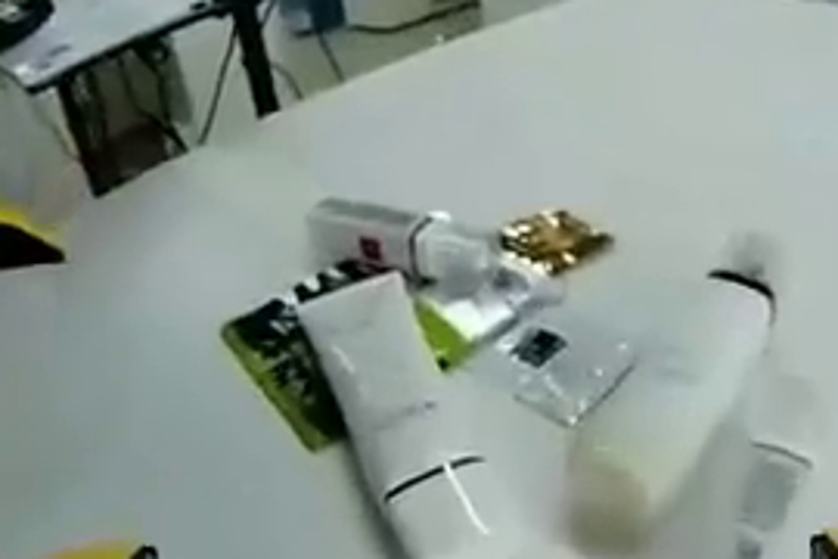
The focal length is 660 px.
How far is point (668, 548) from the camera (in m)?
0.222
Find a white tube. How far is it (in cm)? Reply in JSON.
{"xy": [439, 495], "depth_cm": 22.1}
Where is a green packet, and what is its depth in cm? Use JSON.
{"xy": [265, 340], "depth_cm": 34.4}
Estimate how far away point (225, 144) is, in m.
0.600
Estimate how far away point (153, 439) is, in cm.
29.1
